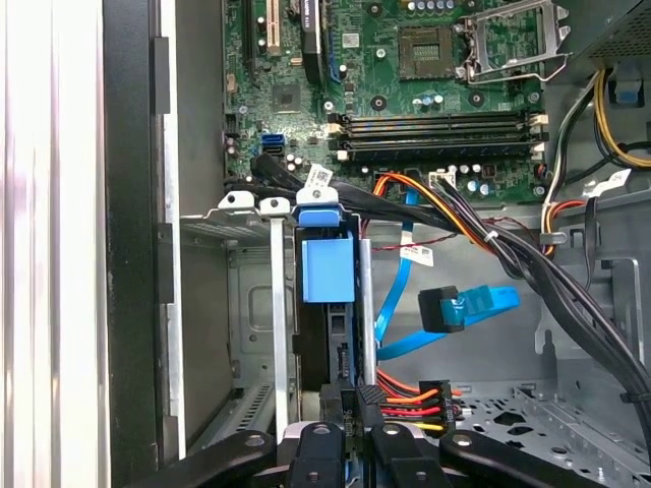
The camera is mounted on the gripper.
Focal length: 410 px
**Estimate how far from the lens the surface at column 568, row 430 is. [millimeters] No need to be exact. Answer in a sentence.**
The depth at the surface at column 568, row 430 is 238mm.

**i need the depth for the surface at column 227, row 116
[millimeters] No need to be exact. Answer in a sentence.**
Seen from the camera, the surface at column 227, row 116 lies at a depth of 308mm.

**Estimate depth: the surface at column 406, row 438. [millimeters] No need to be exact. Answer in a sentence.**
Seen from the camera, the surface at column 406, row 438 lies at a depth of 110mm.

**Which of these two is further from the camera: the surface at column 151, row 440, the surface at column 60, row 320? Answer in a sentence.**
Checking the surface at column 151, row 440 against the surface at column 60, row 320, the farther from the camera turns out to be the surface at column 60, row 320.

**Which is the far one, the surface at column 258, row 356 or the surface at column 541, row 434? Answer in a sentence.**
Checking the surface at column 258, row 356 against the surface at column 541, row 434, the farther from the camera turns out to be the surface at column 258, row 356.

